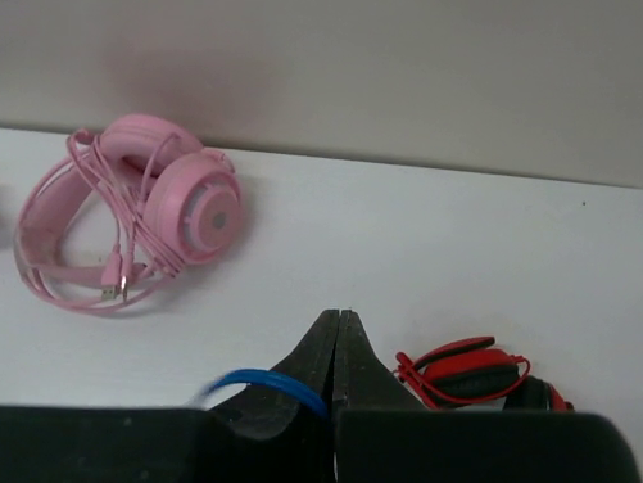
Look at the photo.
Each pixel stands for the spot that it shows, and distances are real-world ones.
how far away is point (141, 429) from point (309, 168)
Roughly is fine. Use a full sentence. The distance of point (309, 168) from point (141, 429) is about 54 centimetres.
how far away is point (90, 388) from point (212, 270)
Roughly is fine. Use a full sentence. The distance of point (212, 270) from point (90, 388) is about 16 centimetres.
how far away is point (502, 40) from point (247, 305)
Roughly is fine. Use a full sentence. The distance of point (247, 305) from point (502, 40) is about 33 centimetres.
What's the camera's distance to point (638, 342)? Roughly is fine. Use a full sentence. The estimated depth of point (638, 342) from the camera is 48 centimetres.
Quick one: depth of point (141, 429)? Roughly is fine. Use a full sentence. From the viewpoint of this photo, point (141, 429) is 3 centimetres away.
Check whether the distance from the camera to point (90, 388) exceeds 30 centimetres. Yes.
